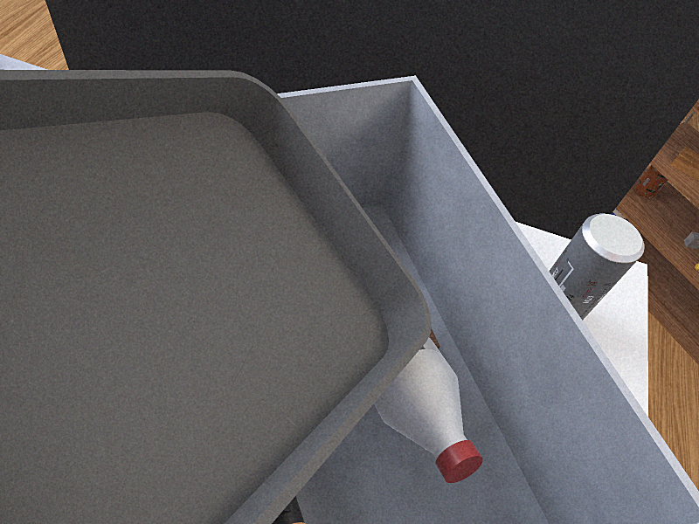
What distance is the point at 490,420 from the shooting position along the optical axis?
0.489 m

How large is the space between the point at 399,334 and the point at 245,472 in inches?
6.68

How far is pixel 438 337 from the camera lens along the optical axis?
533 millimetres

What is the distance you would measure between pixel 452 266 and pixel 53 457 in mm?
362

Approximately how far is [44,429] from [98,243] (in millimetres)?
100

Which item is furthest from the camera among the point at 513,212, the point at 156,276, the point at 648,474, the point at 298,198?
the point at 513,212

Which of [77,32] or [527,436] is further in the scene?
[77,32]

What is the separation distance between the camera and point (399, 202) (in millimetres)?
581

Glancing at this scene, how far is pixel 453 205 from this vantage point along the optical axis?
474 mm

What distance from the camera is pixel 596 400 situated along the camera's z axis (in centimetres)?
35.6

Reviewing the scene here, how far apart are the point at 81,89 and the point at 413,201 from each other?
13.04 inches

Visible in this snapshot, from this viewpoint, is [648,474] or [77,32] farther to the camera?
[77,32]

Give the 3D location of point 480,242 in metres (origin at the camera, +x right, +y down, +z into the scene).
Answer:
(0.107, -0.016, 0.447)

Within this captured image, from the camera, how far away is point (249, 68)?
853mm

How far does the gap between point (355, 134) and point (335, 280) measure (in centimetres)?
17.9

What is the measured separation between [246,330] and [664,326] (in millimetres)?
1544

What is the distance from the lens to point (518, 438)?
1.504ft

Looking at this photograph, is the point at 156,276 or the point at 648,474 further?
the point at 648,474

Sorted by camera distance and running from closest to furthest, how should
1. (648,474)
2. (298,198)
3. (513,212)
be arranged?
(648,474) < (298,198) < (513,212)

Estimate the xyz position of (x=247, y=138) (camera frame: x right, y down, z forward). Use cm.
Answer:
(-8.0, -9.7, 42.7)

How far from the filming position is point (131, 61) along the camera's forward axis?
36.30 inches

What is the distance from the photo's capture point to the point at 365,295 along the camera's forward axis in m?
0.425

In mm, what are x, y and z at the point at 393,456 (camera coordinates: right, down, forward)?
(37, 164, 460)
